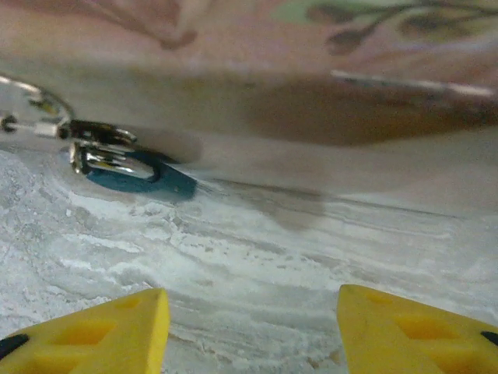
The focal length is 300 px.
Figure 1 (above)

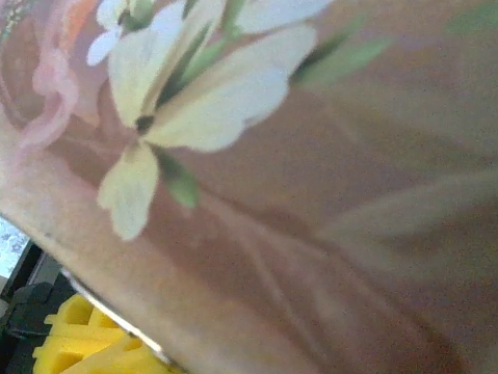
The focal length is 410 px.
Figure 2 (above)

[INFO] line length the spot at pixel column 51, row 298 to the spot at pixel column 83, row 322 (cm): 1.8
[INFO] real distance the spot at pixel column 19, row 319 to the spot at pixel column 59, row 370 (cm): 2.8
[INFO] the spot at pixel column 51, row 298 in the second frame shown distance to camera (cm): 13.8
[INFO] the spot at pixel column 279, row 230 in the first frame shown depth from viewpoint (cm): 11.4
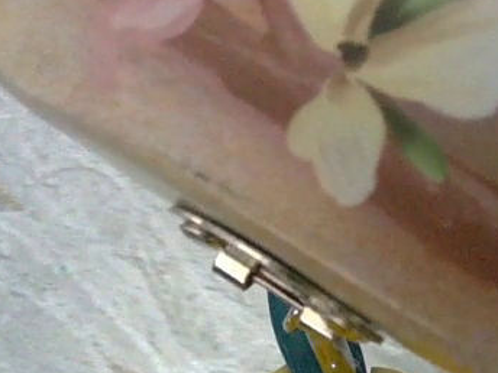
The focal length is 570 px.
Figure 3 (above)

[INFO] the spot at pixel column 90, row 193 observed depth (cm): 18.1
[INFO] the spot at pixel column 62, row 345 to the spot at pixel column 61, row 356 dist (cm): 0.4
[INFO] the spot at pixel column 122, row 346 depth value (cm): 17.4
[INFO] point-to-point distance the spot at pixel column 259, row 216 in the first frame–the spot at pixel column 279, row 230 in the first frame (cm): 0.9
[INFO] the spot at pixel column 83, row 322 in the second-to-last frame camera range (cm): 13.0
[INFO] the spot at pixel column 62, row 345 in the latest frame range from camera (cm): 18.3
